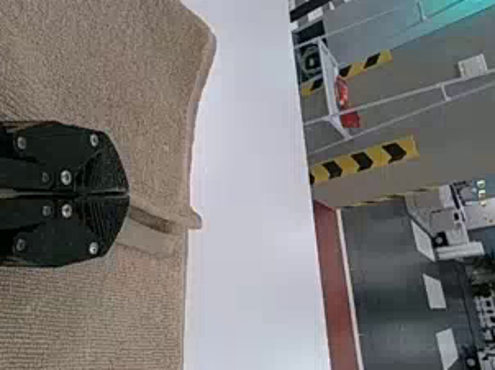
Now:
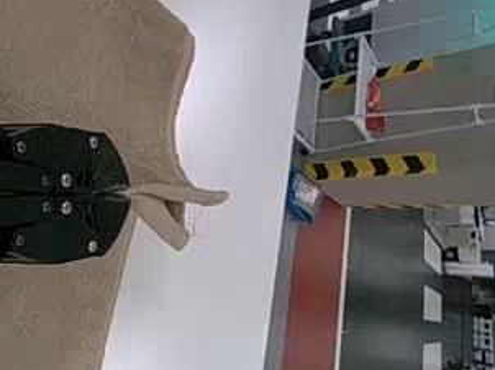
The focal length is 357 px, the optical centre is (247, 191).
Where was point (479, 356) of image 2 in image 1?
[488, 335]
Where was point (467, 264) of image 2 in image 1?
[457, 246]
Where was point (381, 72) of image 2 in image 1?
[343, 72]
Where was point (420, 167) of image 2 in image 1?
[402, 153]
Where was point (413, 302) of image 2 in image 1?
[417, 293]
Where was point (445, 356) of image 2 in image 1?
[457, 341]
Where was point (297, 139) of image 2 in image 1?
hidden
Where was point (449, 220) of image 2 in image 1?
[432, 206]
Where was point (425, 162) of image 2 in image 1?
[405, 148]
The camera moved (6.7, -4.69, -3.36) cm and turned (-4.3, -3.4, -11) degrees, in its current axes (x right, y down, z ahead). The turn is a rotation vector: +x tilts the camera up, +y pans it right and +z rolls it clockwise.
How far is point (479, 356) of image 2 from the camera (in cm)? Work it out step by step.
Same point in image 1: (488, 335)
Lens distortion: small
Without the rotation = (488, 335) rotated by (4.3, 3.4, 11) degrees = (481, 355)
Shift in x = 481 - 479 = 2 px, too small to triangulate
Depth ~ 1125.3 cm
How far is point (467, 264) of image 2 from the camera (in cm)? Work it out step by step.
Same point in image 1: (457, 246)
Lens distortion: small
Without the rotation = (457, 246) rotated by (4.3, 3.4, 11) degrees = (471, 262)
Shift in x = 471 - 467 = 4 px, too small to triangulate
Depth ~ 771.1 cm
